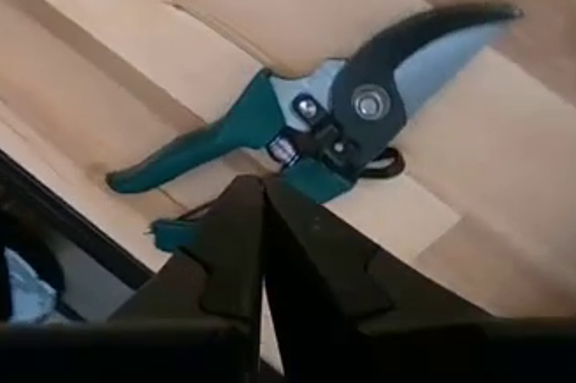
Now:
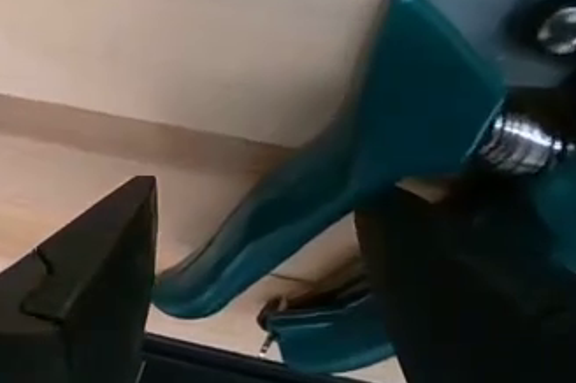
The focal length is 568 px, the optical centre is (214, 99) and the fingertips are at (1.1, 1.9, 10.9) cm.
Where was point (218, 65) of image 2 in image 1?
[192, 65]
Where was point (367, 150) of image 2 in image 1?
[227, 128]
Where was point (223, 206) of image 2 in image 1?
[162, 139]
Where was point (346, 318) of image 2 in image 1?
[192, 227]
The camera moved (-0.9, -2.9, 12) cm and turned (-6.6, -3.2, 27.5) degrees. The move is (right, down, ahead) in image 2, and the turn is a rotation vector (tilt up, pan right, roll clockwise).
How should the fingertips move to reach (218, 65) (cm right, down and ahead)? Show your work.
In image 1: (192, 65)
Lens distortion: small
Corrected for the turn = (192, 65) rotated by (6.6, 3.2, -27.5) degrees = (194, 8)
Parallax in y = 8 - 65 = -57 px
Pixels from centre = 8 - 99 = -91 px
Depth = (focal length × move down - pixels from centre × move ahead) / parallax = (568 × (-2.9) - (-91) × 12) / (-57) = (-1647.2 - (-1092)) / (-57) = -555.2 / (-57) = 9.7 cm
Right of the camera = (x - centre x) × depth / focal length = (218 - 214) × 9.7 / 568 = 0.1 cm
Down from the camera = (y - centre y) × depth / focal length = (65 - 99) × 9.7 / 568 = -0.6 cm
Offset = (right, down, depth) - fingertips = (0.1, -0.6, 9.7) - (1.1, 1.9, 10.9) = (-1.0, -2.5, -1.2) cm
Between the fingers? no
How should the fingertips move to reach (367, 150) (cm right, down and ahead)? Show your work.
In image 1: (227, 128)
Lens distortion: small
Corrected for the turn = (227, 128) rotated by (6.6, 3.2, -27.5) degrees = (254, 48)
Parallax in x = 254 - 367 = -113 px
Pixels from centre = 254 - 214 = 40 px
Depth = (focal length × move right - pixels from centre × move ahead) / parallax = (568 × (-0.9) - 40 × 12) / (-113) = (-511.2 - 480) / (-113) = -991.2 / (-113) = 8.8 cm
Right of the camera = (x - centre x) × depth / focal length = (367 - 214) × 8.8 / 568 = 2.4 cm
Down from the camera = (y - centre y) × depth / focal length = (150 - 99) × 8.8 / 568 = 0.8 cm
Offset = (right, down, depth) - fingertips = (2.4, 0.8, 8.8) - (1.1, 1.9, 10.9) = (1.3, -1.1, -2.1) cm
Between the fingers? maybe
